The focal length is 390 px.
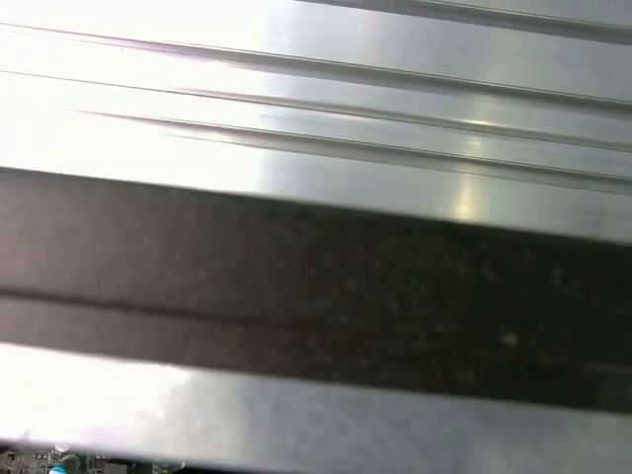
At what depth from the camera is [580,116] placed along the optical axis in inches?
8.07

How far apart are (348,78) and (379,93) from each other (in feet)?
0.060

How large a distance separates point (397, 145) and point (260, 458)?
0.165 meters

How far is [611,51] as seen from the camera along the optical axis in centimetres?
20.3

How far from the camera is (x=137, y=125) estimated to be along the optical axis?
0.678 ft

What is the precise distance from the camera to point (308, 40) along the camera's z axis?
7.99 inches

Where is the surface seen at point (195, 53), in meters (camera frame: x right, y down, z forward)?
(-0.062, -0.099, 0.203)

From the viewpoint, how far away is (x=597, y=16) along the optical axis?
0.202 m

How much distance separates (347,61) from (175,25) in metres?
0.092

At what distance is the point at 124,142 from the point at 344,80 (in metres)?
0.121

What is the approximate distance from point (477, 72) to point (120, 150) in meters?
0.193

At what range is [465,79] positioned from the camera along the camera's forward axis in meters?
0.203

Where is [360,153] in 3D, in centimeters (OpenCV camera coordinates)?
(2.5, -4.7, 20.8)

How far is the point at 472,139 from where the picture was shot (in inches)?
8.12

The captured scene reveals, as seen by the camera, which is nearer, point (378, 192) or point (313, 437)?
point (313, 437)

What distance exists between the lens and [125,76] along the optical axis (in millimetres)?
203

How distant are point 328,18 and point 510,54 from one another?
0.097 metres

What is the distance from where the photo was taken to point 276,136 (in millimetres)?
208

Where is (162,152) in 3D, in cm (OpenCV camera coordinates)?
(-8.1, -4.8, 20.8)

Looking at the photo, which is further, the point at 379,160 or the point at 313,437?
the point at 379,160

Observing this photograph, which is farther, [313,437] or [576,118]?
[576,118]
